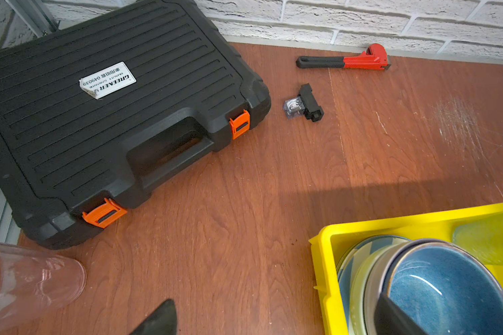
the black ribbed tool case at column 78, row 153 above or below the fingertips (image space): above
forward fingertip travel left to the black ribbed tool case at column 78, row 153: 217 millimetres
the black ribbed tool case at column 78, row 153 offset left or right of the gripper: left: 253 millimetres
